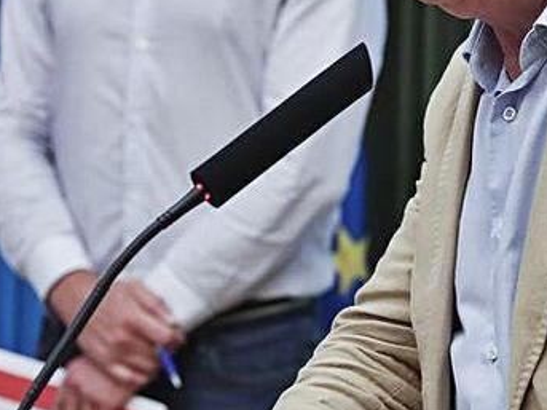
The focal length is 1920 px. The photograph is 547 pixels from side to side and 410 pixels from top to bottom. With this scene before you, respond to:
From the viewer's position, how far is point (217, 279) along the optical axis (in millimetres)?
3265

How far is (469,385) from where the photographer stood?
1666 mm

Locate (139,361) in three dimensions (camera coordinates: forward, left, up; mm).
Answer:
(3265, 226, -264)

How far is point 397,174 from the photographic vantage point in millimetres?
4175

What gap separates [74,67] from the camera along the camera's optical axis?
3.57m

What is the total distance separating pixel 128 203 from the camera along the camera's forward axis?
3498 mm

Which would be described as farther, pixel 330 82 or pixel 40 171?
pixel 40 171

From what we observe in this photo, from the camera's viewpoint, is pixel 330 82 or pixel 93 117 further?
pixel 93 117

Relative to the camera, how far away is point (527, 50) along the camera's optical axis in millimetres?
1667

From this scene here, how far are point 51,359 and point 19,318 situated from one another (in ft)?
8.08

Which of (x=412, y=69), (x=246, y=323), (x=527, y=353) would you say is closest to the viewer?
(x=527, y=353)

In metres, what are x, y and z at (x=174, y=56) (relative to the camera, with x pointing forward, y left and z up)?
(3.44, 0.18, 0.26)

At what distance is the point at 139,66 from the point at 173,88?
75 mm

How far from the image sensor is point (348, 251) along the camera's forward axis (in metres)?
3.93

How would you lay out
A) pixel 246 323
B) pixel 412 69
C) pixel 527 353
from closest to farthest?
pixel 527 353 < pixel 246 323 < pixel 412 69

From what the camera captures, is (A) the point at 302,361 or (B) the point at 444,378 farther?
(A) the point at 302,361

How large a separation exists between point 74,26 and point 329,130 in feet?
1.75

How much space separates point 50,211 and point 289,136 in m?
2.00

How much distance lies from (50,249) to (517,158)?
192cm

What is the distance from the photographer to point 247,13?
3385mm

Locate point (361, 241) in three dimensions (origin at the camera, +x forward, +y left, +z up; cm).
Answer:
(393, -18, -8)

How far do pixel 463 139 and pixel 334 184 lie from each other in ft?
5.35

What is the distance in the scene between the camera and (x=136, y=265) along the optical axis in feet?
11.2
